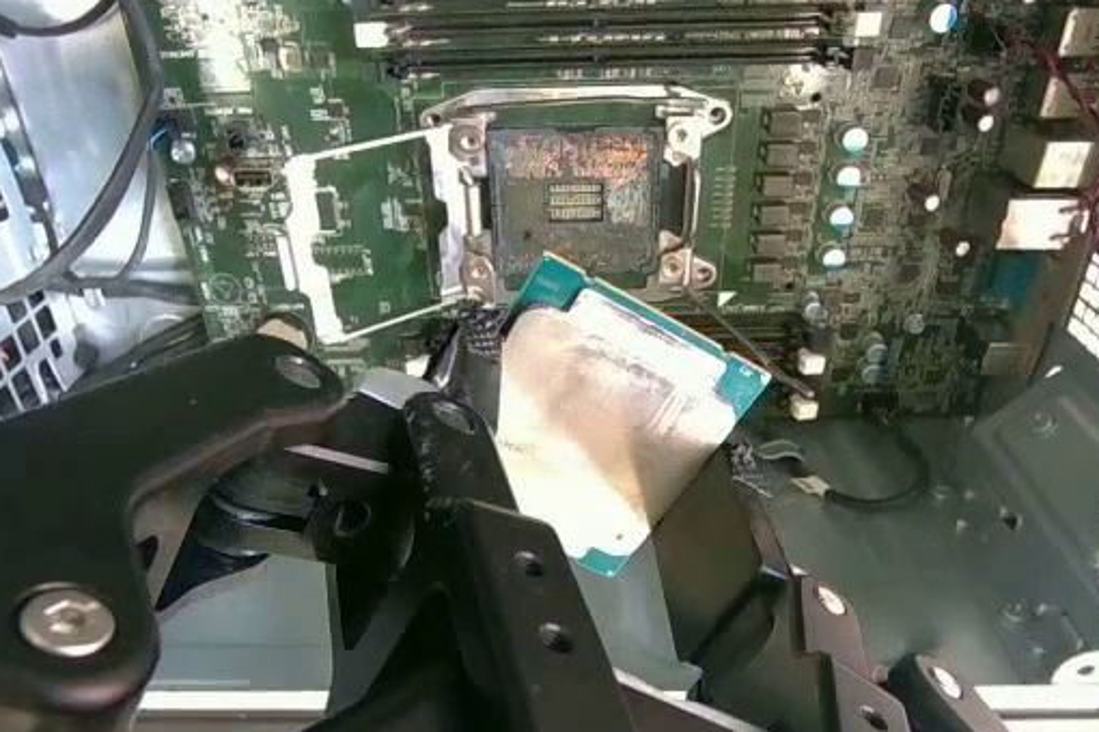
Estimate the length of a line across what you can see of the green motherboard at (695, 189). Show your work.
True span ~ 30.0 cm
Edge pixels: (171, 189), (1078, 189)
Span in the image = 1078 - 171 = 907 px
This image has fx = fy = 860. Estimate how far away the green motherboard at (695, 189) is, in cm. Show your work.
Distance = focal length * true span / span in the image = 860 * 30.0 / 907 = 28.4 cm
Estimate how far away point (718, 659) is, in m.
0.122
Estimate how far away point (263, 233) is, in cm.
30.8
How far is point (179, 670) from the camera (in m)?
0.239
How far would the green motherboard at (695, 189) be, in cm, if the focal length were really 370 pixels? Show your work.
Distance = focal length * true span / span in the image = 370 * 30.0 / 907 = 12.2 cm
